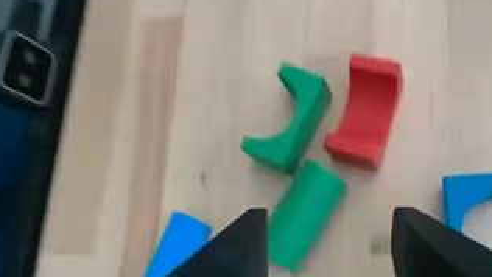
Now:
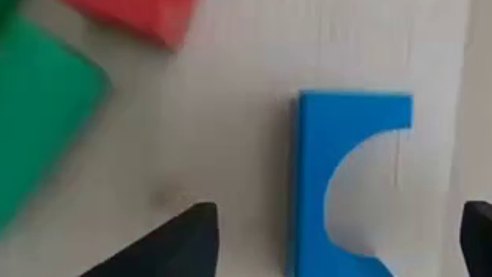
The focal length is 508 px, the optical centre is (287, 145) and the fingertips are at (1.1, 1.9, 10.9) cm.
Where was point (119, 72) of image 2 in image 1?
[350, 181]
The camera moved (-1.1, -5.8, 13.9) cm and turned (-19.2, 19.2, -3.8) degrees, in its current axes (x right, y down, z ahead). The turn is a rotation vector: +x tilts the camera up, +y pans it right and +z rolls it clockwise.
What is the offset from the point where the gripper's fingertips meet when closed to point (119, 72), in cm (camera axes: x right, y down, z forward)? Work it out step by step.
Same point in image 1: (350, 181)
Lens distortion: small
With the camera's turn undone = (350, 181) rotated by (19.2, -19.2, 3.8) degrees = (179, 4)
Parallax in y = 4 − 72 = -68 px
Pixels from centre = 4 − 145 = -141 px
Depth = (focal length × move down − pixels from centre × move ahead) ÷ parallax = (508 × (-5.8) − (-141) × 13.9) ÷ (-68) = (-2946.4 − (-1959.9)) ÷ (-68) = -986.5 ÷ (-68) = 14.5 cm
Right of the camera = (x − centre x) × depth ÷ focal length = (119 − 287) × 14.5 ÷ 508 = -4.8 cm
Down from the camera = (y − centre y) × depth ÷ focal length = (72 − 145) × 14.5 ÷ 508 = -2.1 cm
From the fingertips = (right, down, depth) − fingertips = (-4.8, -2.1, 14.5) − (1.1, 1.9, 10.9) = (-5.9, -4.0, 3.6) cm
Between the fingers? no
